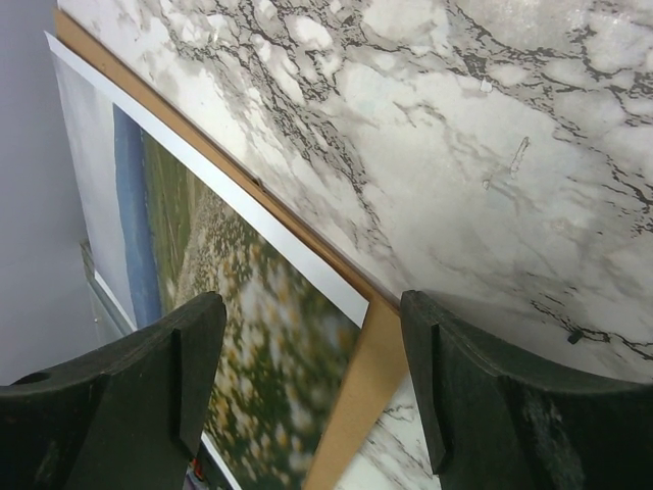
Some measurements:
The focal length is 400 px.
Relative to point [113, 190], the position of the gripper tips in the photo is lower.
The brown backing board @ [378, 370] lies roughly 49 mm from the fingertips.
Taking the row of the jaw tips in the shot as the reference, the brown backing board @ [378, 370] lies below it.
